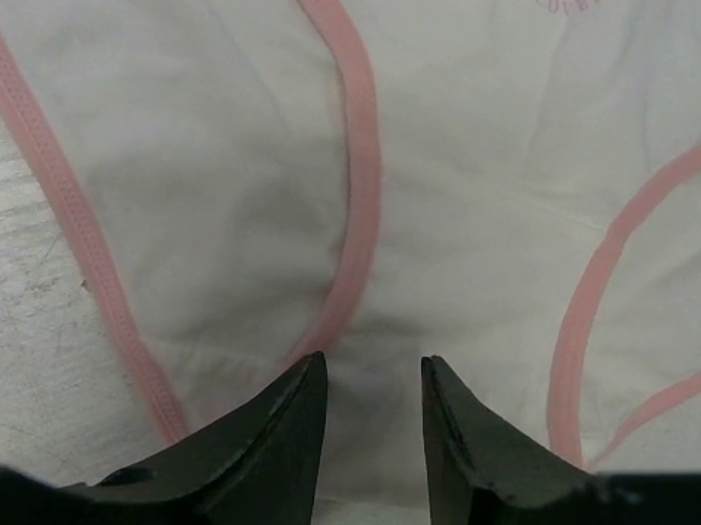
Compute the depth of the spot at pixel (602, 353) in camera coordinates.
18 centimeters
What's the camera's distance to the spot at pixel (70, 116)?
14 centimeters
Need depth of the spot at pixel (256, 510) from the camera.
8 centimeters
